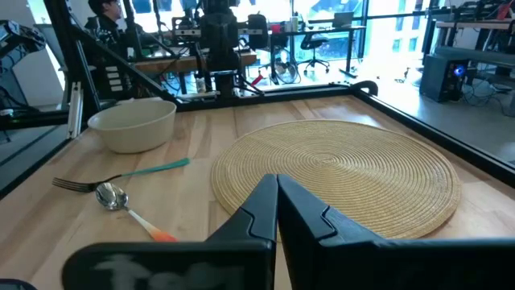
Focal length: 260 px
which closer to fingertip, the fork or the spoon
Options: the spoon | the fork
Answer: the spoon
